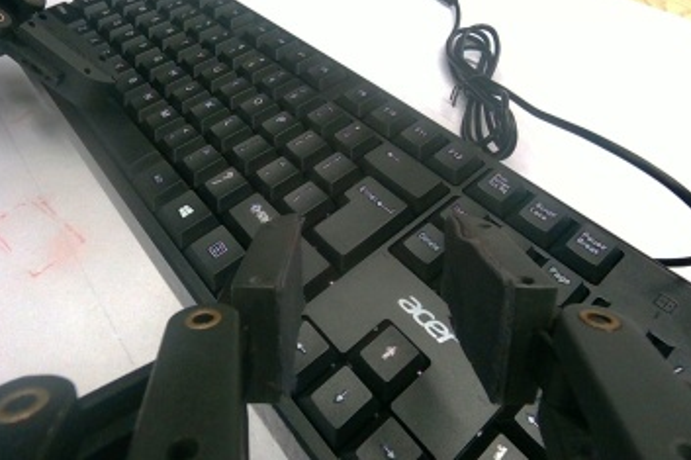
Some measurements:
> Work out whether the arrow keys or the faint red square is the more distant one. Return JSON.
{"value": "faint red square"}
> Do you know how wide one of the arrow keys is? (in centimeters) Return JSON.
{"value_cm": 1.7}
